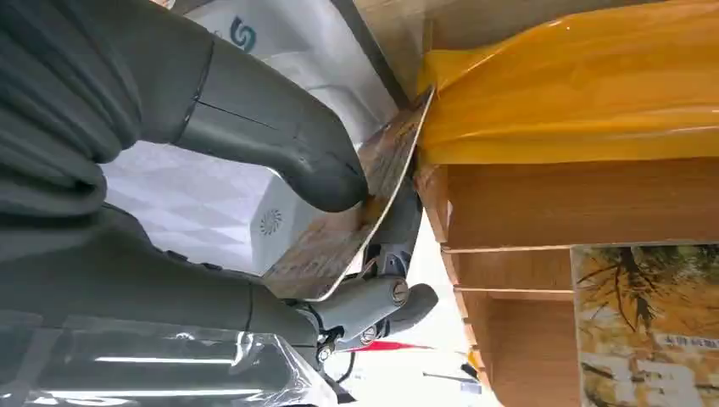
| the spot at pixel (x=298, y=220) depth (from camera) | 115.5 centimeters |
